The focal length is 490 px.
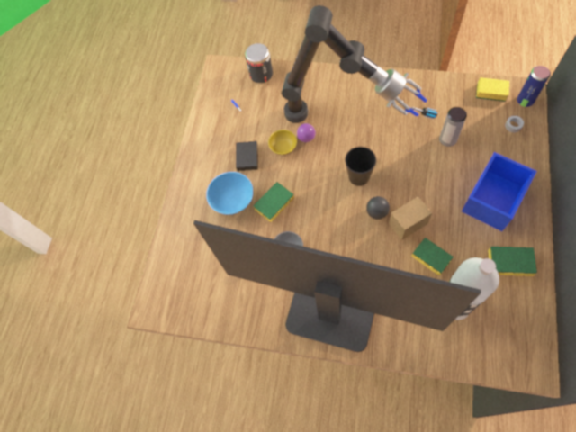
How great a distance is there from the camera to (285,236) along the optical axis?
55.35 inches

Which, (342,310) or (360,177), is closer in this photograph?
(342,310)

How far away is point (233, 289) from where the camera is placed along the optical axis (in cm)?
136.9

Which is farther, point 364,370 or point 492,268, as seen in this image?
point 364,370

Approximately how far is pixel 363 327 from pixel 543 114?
0.862m

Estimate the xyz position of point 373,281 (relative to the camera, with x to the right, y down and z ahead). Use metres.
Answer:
(0.167, 0.127, 0.961)

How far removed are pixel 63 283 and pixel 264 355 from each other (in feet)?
3.455

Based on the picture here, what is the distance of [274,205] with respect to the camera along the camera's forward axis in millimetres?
1435

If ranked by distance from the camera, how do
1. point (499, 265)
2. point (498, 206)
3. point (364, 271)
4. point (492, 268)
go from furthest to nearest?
point (498, 206), point (499, 265), point (492, 268), point (364, 271)

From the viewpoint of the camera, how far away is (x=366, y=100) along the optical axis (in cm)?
158.7

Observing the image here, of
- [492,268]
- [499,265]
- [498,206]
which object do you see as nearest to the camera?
[492,268]

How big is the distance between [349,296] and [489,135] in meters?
0.738

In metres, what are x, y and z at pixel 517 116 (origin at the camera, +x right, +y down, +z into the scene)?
(0.693, -0.300, 1.490)

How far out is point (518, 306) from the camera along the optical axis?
4.202 ft

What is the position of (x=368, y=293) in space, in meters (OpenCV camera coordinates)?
(0.171, 0.165, 1.050)

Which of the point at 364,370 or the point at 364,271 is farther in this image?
the point at 364,370

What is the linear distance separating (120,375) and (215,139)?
1.254 meters

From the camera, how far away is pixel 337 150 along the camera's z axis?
4.988 feet

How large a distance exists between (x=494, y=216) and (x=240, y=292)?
0.716 meters

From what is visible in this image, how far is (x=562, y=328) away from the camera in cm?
125.4

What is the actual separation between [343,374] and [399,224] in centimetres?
103.1

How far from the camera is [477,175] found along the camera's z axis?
1.444 metres

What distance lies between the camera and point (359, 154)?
4.686ft
